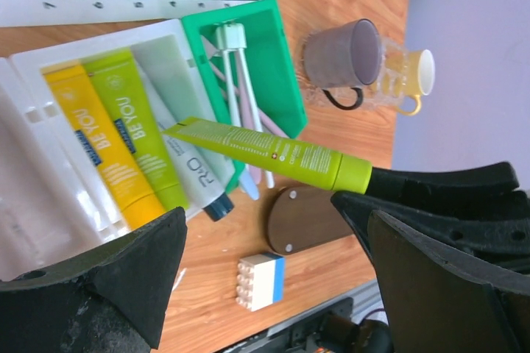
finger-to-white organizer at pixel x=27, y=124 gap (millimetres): 164
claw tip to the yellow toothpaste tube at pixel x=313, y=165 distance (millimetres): 74
